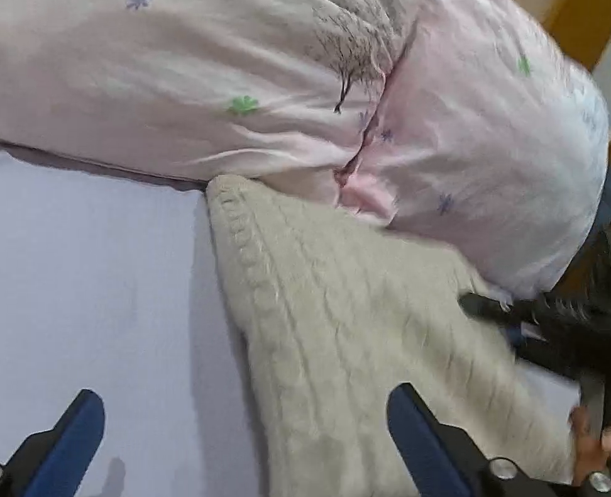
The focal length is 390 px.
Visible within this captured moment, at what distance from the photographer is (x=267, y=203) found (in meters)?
0.26

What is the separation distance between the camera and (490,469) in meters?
0.07

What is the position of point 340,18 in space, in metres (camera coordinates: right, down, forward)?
(0.036, -0.192, 0.285)

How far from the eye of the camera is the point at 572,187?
0.43 m

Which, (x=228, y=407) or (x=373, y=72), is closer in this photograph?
(x=228, y=407)

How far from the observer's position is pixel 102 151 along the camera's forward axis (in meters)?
0.26

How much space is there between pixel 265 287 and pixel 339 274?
5.0cm

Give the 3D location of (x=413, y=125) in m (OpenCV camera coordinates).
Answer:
(0.113, -0.126, 0.375)

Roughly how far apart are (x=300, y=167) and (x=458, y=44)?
0.23 m

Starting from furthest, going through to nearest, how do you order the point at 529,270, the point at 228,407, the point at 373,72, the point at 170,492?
the point at 529,270
the point at 373,72
the point at 228,407
the point at 170,492

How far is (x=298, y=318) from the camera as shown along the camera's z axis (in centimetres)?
18.3

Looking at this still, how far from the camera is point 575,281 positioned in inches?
64.25

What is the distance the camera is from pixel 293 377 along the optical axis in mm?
161

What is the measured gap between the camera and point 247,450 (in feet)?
0.55

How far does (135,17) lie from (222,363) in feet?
0.76

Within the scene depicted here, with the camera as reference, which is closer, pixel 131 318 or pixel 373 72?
pixel 131 318

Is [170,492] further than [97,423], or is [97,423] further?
[170,492]

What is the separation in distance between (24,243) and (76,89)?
4.47 inches

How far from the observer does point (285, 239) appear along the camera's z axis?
0.23m

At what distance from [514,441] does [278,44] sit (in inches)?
12.94

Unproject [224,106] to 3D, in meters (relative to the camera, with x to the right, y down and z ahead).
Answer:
(-0.057, -0.106, 0.270)

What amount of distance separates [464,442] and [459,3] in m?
0.45

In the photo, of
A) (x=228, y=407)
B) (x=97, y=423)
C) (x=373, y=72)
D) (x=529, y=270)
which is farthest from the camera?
(x=529, y=270)
